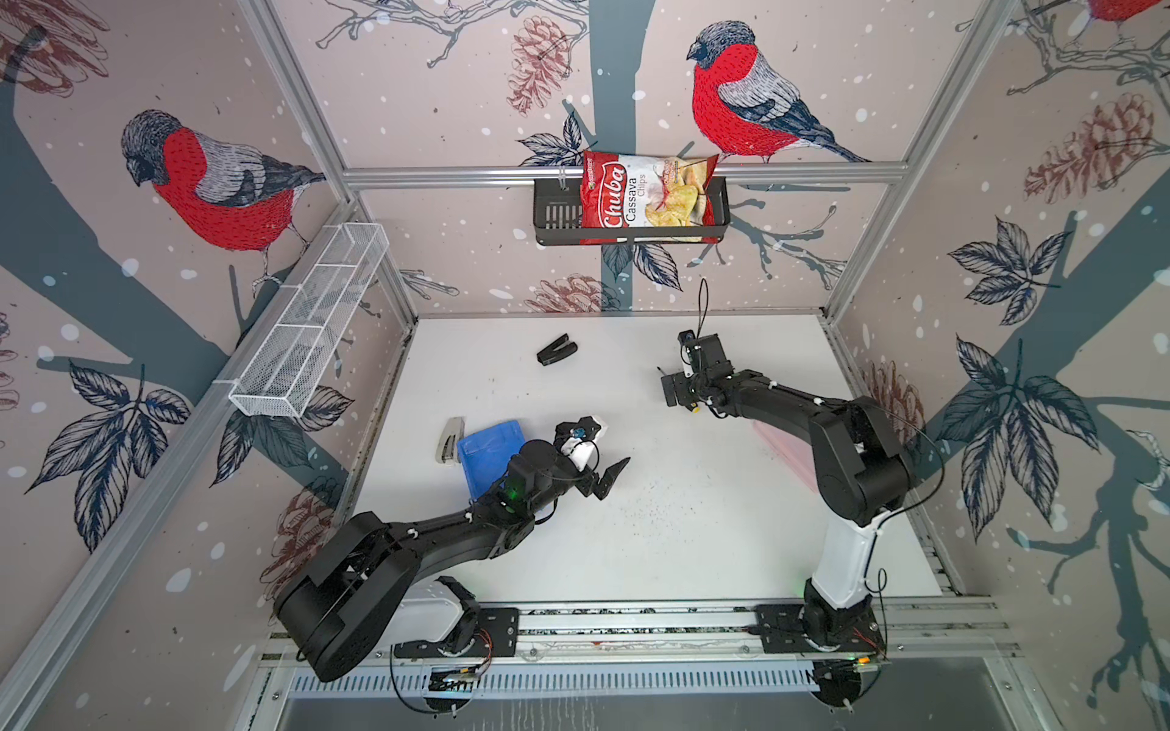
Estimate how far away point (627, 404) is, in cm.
105.3
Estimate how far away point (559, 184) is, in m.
0.926
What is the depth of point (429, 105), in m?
0.866
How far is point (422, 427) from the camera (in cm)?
103.3
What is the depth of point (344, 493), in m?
0.961
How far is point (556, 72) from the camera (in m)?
0.829
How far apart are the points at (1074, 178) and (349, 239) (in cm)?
122.6
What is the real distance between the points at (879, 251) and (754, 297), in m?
0.310
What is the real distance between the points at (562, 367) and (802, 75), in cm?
78.6
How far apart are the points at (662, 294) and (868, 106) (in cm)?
59.9
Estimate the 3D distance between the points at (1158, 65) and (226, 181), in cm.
125.1
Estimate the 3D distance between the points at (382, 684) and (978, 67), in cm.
144.9
